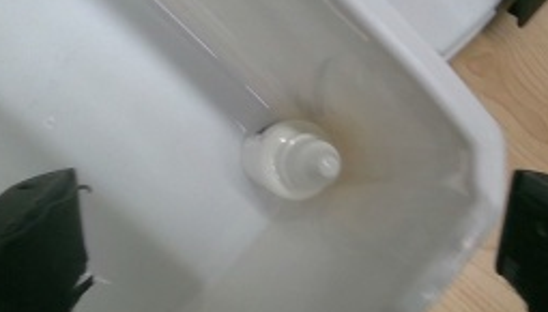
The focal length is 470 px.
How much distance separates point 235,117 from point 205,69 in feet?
0.087

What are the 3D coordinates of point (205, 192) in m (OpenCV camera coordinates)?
(-0.033, 0.018, 0.225)

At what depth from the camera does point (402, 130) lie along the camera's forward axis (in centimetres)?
13.5

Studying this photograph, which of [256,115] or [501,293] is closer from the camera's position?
[256,115]

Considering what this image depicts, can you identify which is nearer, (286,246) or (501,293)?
(286,246)

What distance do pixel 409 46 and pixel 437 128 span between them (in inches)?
0.90

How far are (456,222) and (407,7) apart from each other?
13.2cm

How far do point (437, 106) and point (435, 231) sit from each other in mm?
31

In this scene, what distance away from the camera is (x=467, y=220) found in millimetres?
110

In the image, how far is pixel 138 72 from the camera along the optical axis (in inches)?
8.57

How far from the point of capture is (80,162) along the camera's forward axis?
21.5 cm

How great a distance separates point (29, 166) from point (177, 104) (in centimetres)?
7.4

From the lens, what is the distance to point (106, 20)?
214 millimetres

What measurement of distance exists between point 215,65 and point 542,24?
17.3cm

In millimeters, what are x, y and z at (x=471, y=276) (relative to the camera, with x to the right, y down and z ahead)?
(104, 64, 251)

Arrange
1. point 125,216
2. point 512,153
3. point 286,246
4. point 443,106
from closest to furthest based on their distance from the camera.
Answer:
point 443,106, point 286,246, point 125,216, point 512,153

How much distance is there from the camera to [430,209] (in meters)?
0.125

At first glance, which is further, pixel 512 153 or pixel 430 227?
pixel 512 153

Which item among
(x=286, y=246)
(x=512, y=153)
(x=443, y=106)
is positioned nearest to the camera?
(x=443, y=106)

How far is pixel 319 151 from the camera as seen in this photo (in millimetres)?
182

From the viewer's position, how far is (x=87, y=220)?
21.7 cm

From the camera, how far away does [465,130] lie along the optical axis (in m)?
0.108

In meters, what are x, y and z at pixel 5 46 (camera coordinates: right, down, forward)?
(-0.123, -0.050, 0.208)
